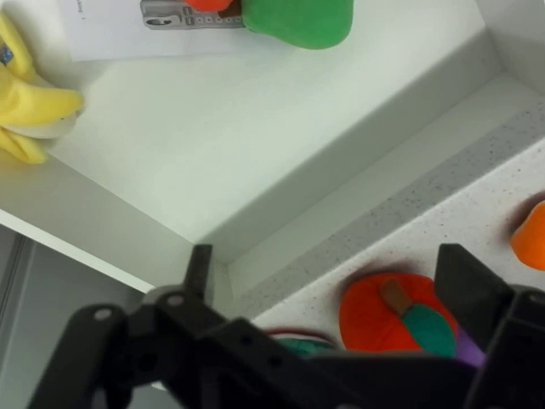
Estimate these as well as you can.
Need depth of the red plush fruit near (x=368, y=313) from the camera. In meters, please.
About 0.291 meters.
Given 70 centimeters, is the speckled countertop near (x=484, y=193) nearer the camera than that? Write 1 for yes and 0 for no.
1
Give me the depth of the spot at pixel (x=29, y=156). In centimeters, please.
About 34.0 centimeters.
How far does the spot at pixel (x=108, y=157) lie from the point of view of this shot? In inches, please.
About 15.1 inches.
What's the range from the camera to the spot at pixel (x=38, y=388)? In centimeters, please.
About 8.1 centimeters.
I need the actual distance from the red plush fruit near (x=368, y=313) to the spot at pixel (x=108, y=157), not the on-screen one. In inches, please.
About 10.5 inches.
